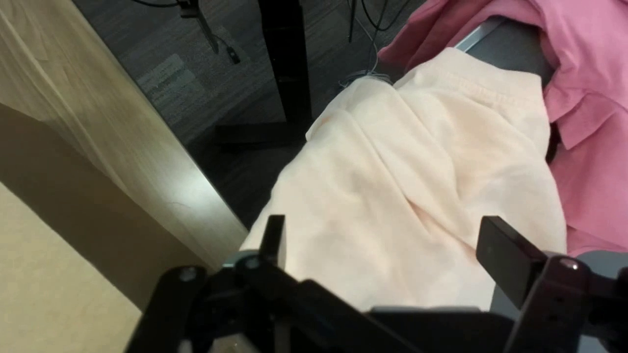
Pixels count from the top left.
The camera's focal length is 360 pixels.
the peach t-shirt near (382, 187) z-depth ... 176 mm
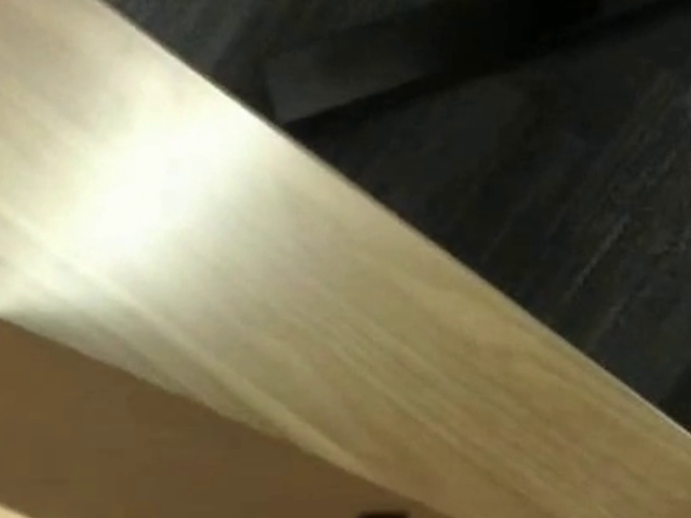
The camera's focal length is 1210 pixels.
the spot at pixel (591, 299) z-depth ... 1299 mm
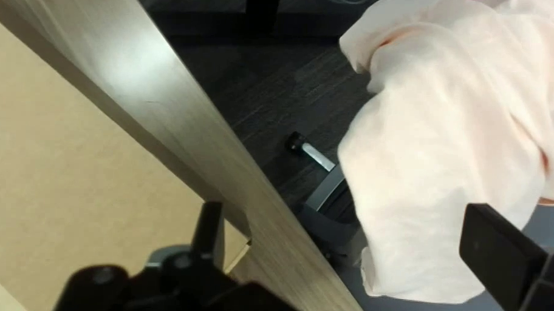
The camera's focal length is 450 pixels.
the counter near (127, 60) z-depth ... 607 mm
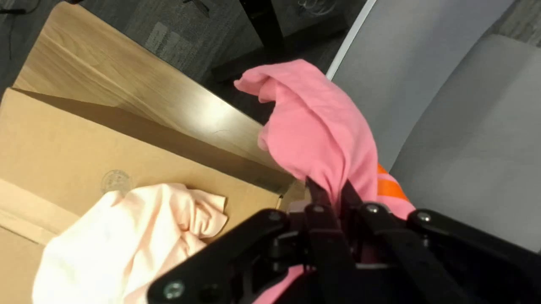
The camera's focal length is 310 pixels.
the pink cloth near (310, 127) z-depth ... 173 mm
